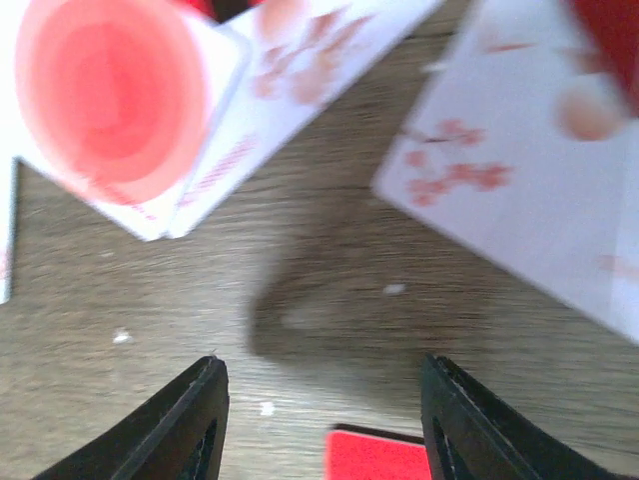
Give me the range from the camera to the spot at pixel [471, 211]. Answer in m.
0.085 m
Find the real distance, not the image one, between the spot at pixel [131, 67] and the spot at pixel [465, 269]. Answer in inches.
3.6 in
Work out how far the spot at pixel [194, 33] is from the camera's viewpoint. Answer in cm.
8.6 cm
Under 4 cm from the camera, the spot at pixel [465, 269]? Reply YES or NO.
NO
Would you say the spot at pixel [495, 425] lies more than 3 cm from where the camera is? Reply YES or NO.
YES
